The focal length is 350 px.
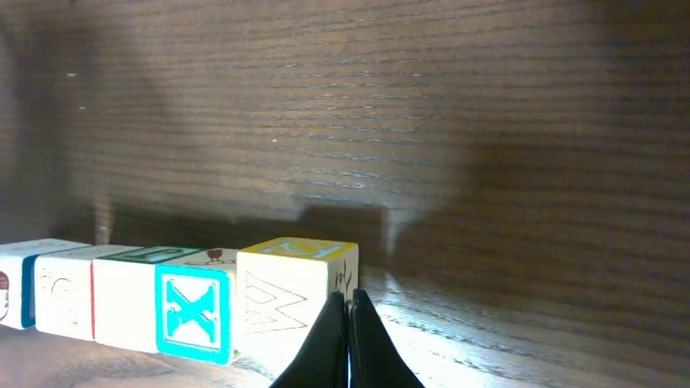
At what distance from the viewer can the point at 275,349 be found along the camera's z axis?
3.81 inches

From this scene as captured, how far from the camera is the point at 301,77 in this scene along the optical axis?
0.417ft

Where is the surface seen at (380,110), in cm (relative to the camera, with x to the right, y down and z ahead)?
(1.3, -2.8, 11.8)

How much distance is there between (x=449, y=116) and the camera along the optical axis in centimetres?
11.1

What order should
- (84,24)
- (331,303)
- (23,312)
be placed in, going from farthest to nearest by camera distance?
(84,24) → (23,312) → (331,303)

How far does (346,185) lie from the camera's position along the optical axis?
0.123 meters

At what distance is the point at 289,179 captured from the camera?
13.0cm

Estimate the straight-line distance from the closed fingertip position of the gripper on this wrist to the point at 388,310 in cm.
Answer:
2.9

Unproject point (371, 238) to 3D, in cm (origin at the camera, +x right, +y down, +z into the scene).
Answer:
(1.0, 1.6, 12.0)

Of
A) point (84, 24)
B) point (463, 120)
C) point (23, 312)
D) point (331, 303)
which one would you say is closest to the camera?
point (331, 303)

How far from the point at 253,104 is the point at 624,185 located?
0.402ft

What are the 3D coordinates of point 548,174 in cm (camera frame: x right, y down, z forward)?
(6.1, -0.5, 10.2)

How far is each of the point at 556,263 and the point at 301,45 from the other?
110mm

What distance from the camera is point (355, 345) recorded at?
7.1 centimetres

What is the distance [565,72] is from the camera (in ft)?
0.328

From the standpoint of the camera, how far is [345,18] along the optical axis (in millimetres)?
121

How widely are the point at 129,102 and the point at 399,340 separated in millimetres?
149

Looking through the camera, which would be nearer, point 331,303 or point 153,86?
point 331,303

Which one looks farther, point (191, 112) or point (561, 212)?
point (191, 112)

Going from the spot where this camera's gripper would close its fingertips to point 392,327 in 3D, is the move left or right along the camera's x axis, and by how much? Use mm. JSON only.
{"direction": "right", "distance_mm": 18}

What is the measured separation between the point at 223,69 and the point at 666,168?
14.7cm

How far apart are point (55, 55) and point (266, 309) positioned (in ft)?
0.562

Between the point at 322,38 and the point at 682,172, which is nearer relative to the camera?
the point at 682,172

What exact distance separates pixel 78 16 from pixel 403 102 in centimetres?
16.2

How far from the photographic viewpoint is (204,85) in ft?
0.463

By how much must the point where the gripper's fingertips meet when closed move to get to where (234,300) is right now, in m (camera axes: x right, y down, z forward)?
(-0.031, -0.003, 0.007)

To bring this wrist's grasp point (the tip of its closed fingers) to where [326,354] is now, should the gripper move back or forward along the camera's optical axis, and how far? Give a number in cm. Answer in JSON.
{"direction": "back", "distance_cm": 3.1}
